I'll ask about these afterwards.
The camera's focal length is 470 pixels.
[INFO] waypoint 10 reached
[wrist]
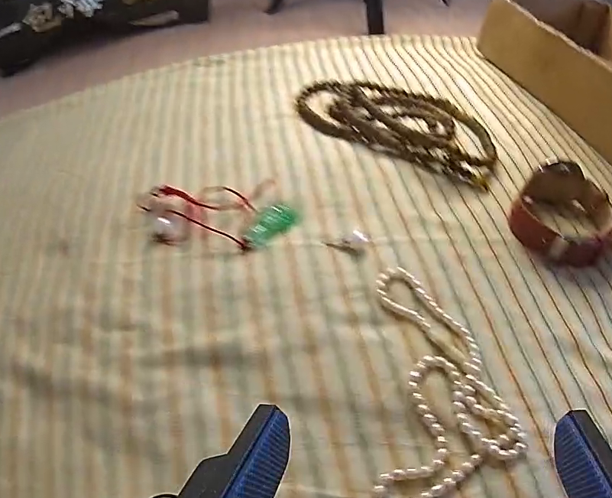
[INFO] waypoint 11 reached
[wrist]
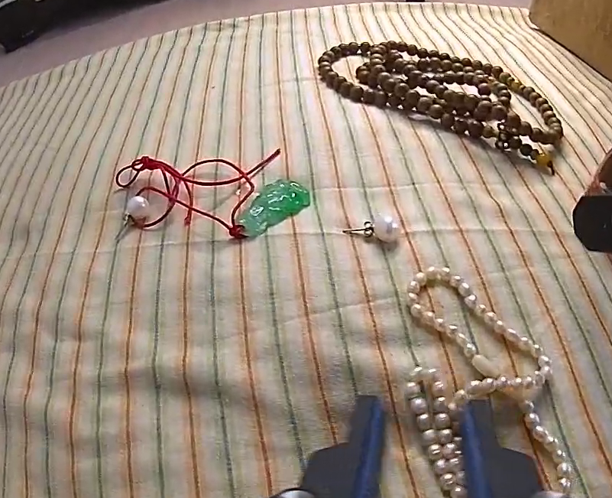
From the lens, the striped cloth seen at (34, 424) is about 120 millimetres away.
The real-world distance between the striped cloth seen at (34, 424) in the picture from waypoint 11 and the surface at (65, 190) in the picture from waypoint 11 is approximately 102 millimetres.
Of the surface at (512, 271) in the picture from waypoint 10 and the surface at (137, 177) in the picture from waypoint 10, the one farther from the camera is the surface at (137, 177) in the picture from waypoint 10.
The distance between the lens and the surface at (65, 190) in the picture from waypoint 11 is 185 millimetres.
